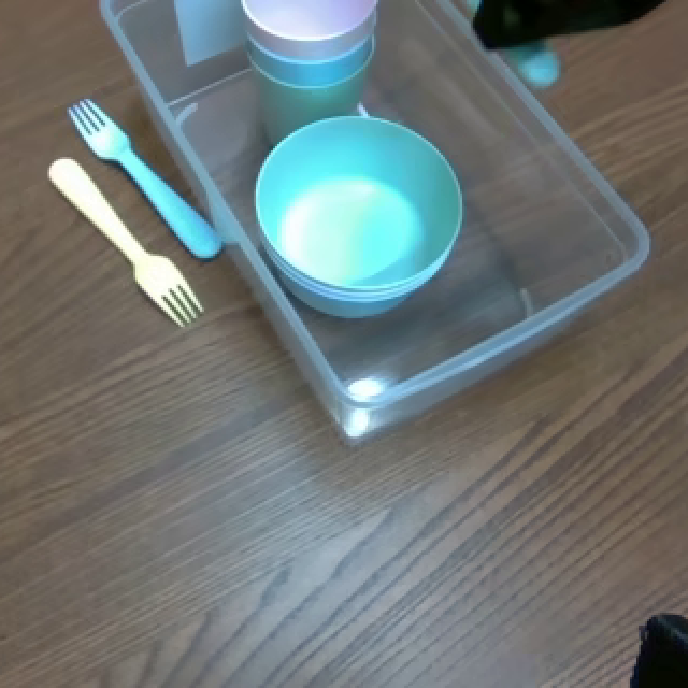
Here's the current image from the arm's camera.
<question>What's the along-axis gap between the gripper tips and the pink cup @ column 317, row 31? (Unit: centimeters)</question>
<answer>35.4</answer>
<question>How deep is the blue bowl @ column 291, row 72 relative to the fingertips, in the gripper's pointing direction? (Unit: centimeters)</question>
<answer>36.4</answer>
<question>Is the pink cup @ column 317, row 31 rightward of where the gripper currently is? Yes or no?</question>
<answer>Yes.</answer>
